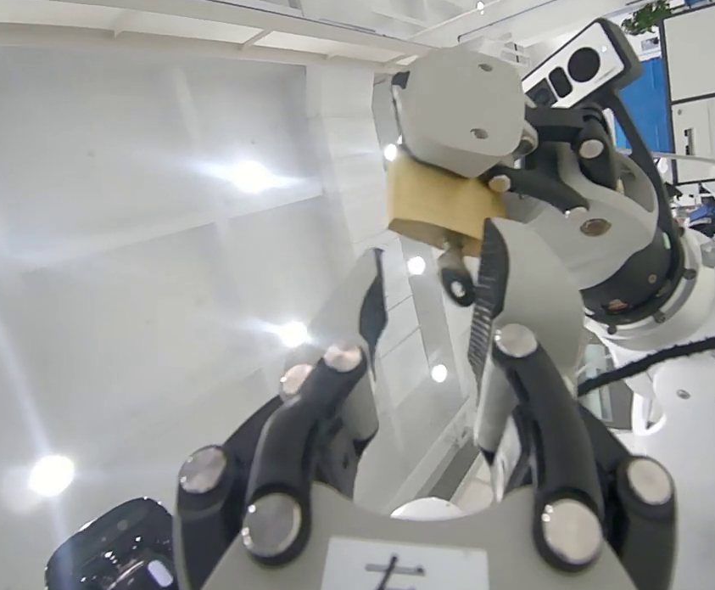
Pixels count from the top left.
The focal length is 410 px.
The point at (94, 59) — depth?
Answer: 2.8 m
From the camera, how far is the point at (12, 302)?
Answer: 2.8 m
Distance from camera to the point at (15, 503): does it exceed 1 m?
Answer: yes
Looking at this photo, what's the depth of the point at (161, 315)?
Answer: 3.3 m
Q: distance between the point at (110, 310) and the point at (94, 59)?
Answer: 1.8 m
